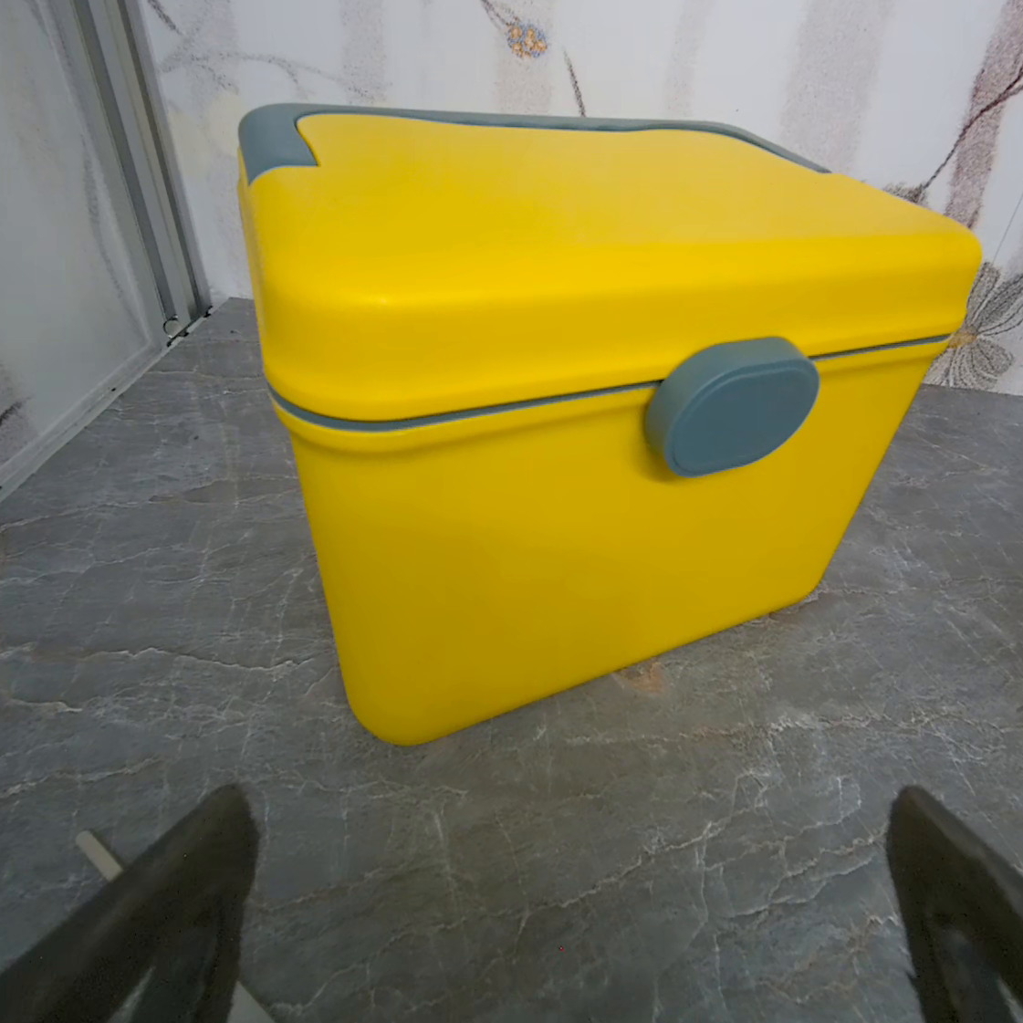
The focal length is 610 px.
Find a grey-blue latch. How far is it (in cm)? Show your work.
Pixel: (735, 404)
Endpoints: (652, 444), (814, 363)
Size in the image = sqrt((814 - 652)^2 + (444 - 363)^2) = 181 px
Real size: about 4.5 cm
Depth = focal length * real size / size in the image = 610 * 4.5 / 181 = 15.2 cm
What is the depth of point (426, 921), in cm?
16.1
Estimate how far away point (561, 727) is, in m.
0.206
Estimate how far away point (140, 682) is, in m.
0.200
